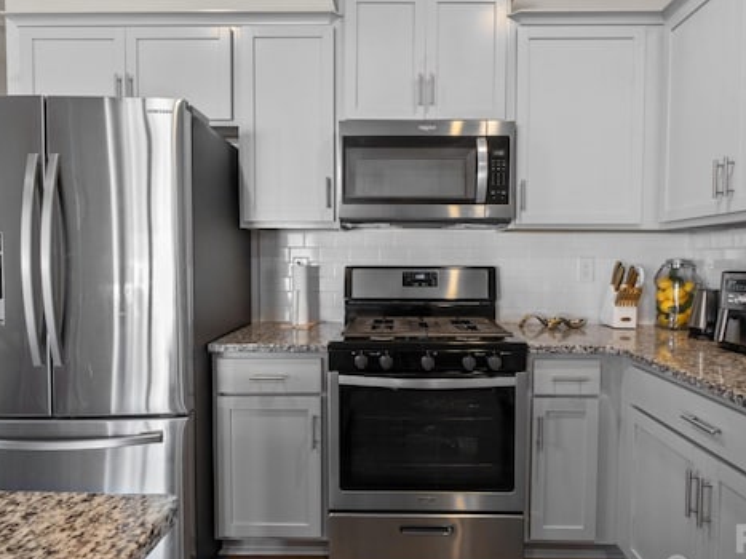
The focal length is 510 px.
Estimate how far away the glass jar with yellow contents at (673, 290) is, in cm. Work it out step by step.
Endpoints: (675, 258), (675, 329)
Real size ≈ 35.2 cm
Size in the image = 329 - 258 = 71 px
Distance = focal length * real size / size in the image = 510 * 35.2 / 71 = 252.8 cm
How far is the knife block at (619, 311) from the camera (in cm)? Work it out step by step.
Endpoints: (611, 287), (611, 327)
Real size ≈ 20.3 cm
Size in the image = 327 - 287 = 40 px
Distance = focal length * real size / size in the image = 510 * 20.3 / 40 = 258.8 cm
